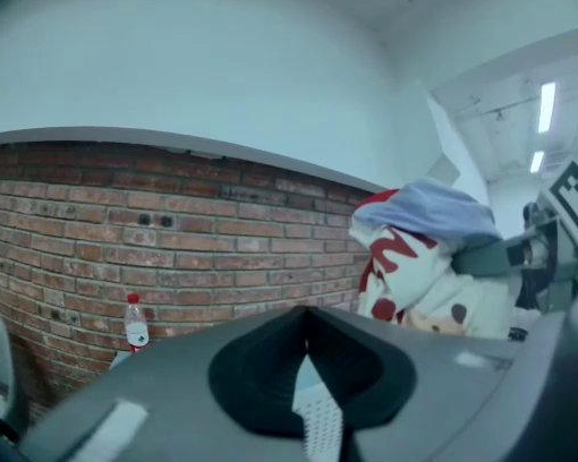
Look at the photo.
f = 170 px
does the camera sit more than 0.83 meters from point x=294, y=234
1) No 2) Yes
1) No
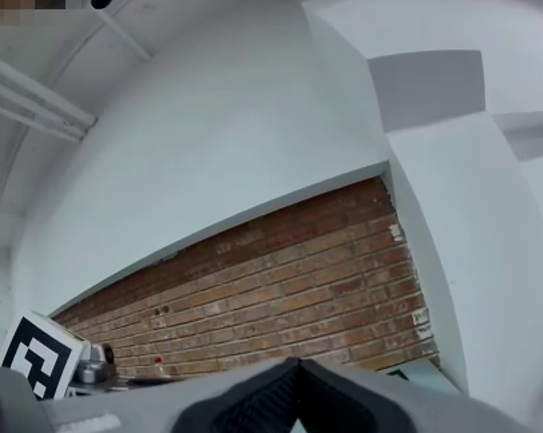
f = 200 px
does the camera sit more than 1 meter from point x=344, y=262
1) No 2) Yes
1) No
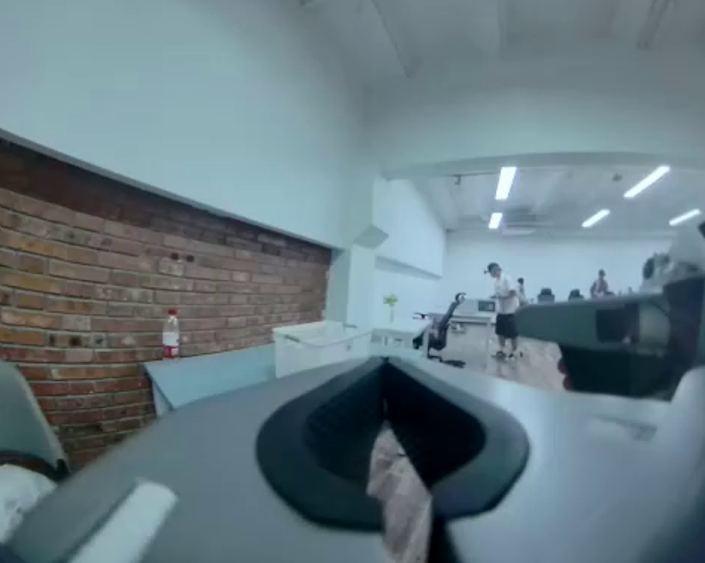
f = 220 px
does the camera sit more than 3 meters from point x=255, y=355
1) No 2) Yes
1) No
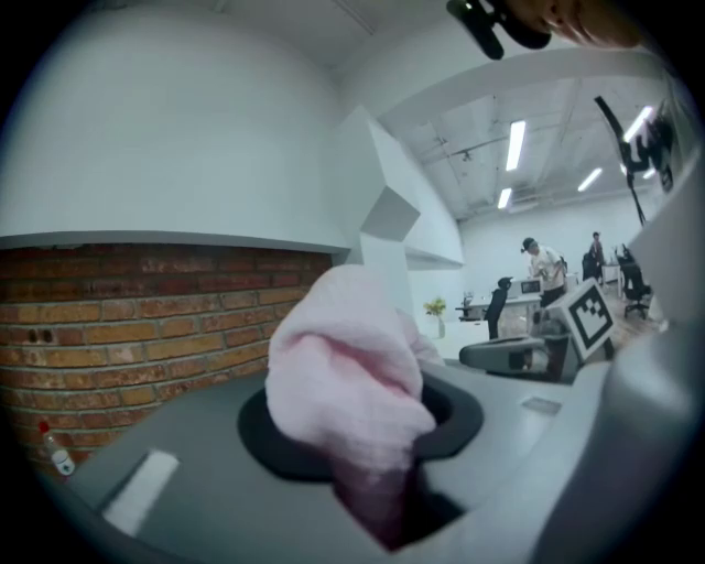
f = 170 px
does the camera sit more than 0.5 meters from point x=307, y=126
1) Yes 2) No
1) Yes
